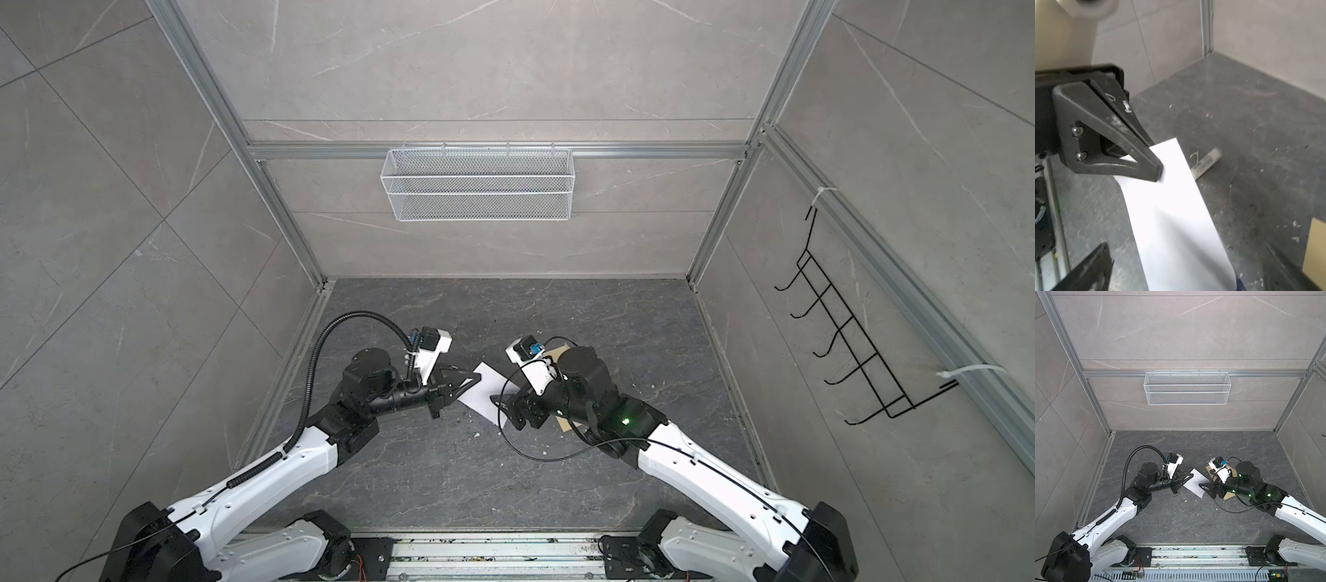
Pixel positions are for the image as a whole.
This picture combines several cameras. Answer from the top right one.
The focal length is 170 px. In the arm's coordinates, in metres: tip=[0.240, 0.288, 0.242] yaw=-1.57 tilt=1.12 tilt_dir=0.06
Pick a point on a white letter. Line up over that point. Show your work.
White letter: at (1173, 216)
Going straight down, the gripper lands at: (1193, 264)
Offset right in the image: about -0.013 m
Offset up in the image: about 0.027 m
Image right, in the arm's axes = (cos(yaw), sin(yaw)) = (cos(-1.57), sin(-1.57)) = (0.001, -1.000)
Image up, in the arm's axes = (-sin(yaw), cos(yaw)) = (1.000, 0.001)
Move = offset right * image right + offset up * image up = -0.013 * (0.001, -1.000) + 0.027 * (1.000, 0.001) = (0.027, 0.013) m
Target = tip + move = (0.240, 0.288) + (0.027, 0.013) = (0.267, 0.301) m
Distance to move = sqrt(0.027^2 + 0.013^2) = 0.030 m
Lined up before the move (within 0.02 m)? 0.030 >= 0.02, so no
